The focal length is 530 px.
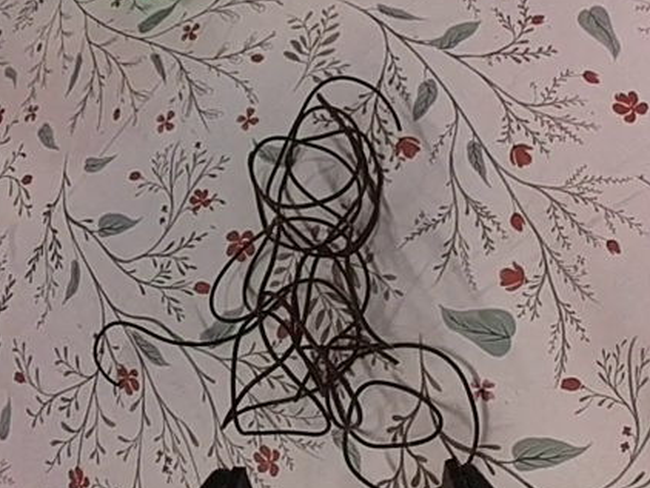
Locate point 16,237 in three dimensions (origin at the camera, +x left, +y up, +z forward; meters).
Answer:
(0.208, 0.002, 0.312)

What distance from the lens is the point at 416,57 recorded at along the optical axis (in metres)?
0.251

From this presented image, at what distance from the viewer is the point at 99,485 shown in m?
0.253

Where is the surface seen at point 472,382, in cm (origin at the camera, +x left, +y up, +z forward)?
(-6.2, -5.9, 21.1)

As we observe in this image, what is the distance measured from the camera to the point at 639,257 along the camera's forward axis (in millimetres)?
198

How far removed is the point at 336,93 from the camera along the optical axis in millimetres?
260

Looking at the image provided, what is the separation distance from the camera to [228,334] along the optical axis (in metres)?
0.249

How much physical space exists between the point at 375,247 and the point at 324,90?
8.8 cm

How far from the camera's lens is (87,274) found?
285 mm

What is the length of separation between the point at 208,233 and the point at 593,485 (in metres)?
0.217

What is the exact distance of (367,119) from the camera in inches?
9.91

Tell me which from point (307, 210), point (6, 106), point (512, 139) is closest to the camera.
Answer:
point (512, 139)

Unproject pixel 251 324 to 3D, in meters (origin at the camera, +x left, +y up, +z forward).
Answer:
(0.035, -0.038, 0.247)

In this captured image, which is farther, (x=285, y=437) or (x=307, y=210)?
(x=307, y=210)

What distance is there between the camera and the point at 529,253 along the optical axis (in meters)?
0.214

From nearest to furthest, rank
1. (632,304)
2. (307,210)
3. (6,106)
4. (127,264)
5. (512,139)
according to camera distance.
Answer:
(632,304) < (512,139) < (307,210) < (127,264) < (6,106)

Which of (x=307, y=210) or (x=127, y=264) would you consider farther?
(x=127, y=264)

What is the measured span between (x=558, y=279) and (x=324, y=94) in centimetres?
14.6

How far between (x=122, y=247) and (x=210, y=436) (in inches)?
4.54

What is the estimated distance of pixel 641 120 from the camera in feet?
0.687

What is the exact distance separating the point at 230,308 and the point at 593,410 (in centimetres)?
17.3

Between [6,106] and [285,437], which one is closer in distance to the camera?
[285,437]

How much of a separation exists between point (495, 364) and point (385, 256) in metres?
0.068
